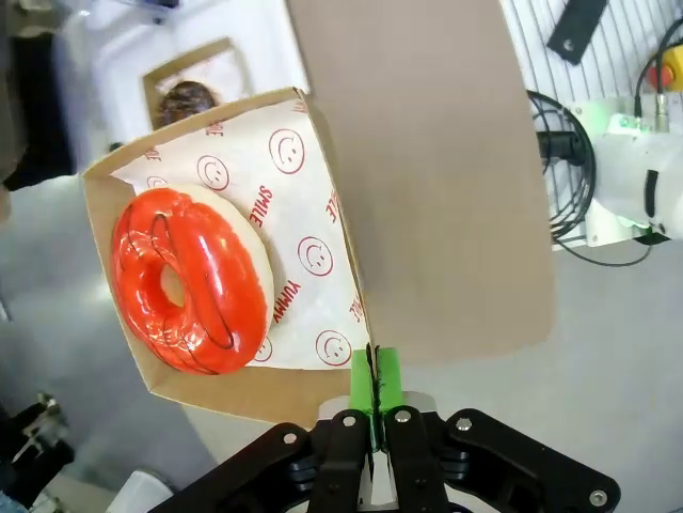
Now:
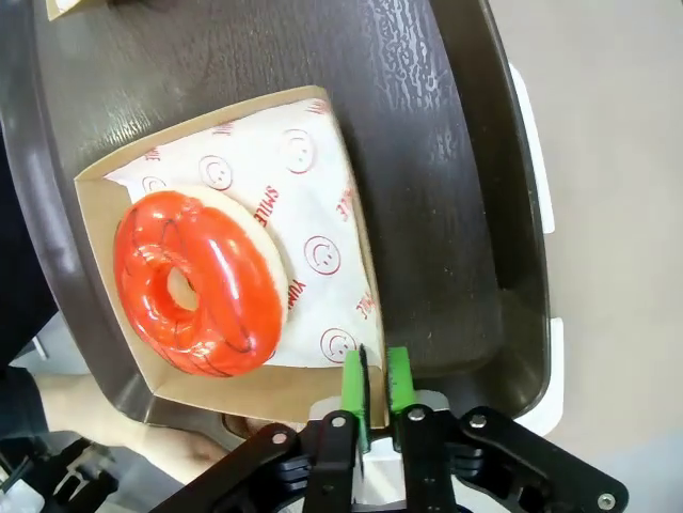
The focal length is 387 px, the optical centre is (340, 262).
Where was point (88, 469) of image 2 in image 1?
[46, 438]
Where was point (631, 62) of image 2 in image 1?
out of view
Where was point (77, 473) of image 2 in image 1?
[36, 443]
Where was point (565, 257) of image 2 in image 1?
[337, 120]
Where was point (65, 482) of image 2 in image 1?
[24, 451]
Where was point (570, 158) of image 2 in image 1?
[333, 36]
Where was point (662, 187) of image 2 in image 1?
[436, 53]
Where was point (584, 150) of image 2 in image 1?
[345, 28]
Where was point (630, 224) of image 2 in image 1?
[402, 88]
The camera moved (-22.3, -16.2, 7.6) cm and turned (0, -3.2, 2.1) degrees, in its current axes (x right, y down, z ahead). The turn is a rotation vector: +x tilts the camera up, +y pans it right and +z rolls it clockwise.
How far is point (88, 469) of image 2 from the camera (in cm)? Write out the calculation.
Same point in image 1: (46, 438)
Lens distortion: too large to triangulate
Depth ≈ 287.2 cm
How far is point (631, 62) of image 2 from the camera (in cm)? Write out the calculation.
Same point in image 1: out of view, so can't triangulate
Depth ≈ 27.0 cm
